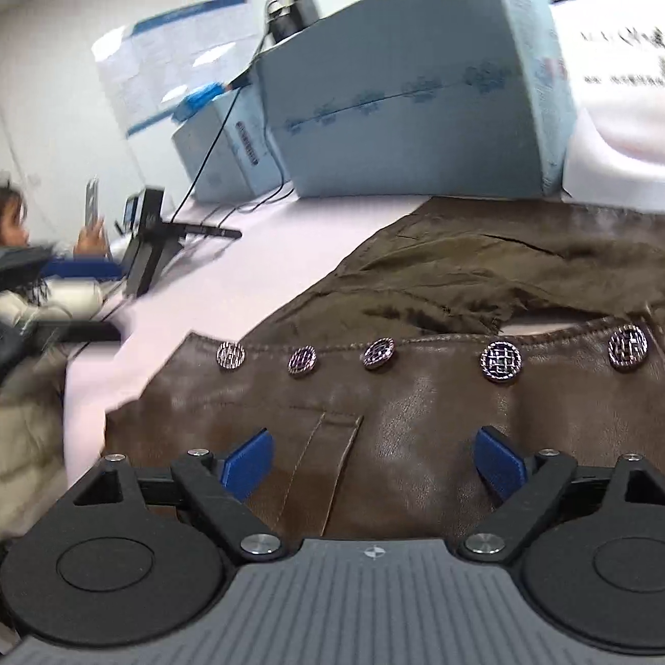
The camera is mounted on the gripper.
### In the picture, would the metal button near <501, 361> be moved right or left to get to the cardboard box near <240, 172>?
left

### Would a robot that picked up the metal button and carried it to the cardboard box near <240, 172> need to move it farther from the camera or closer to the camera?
farther

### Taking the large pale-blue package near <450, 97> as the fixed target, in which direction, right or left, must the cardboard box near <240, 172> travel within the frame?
right

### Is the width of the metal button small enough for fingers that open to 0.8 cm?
no

